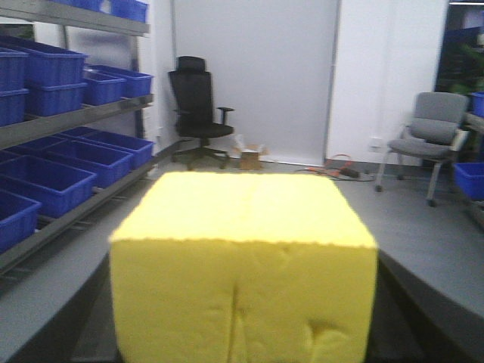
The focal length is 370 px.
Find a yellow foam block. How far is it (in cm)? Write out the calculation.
Location: (242, 250)
Edges: (110, 266), (376, 266)
Size in the image = 376 − 110 = 266 px
Actual size ≈ 5.2 cm
Depth = focal length × actual size ÷ size in the image = 370 × 5.2 ÷ 266 = 7.2 cm
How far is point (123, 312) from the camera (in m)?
0.08
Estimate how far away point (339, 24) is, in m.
3.53
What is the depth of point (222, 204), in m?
0.09
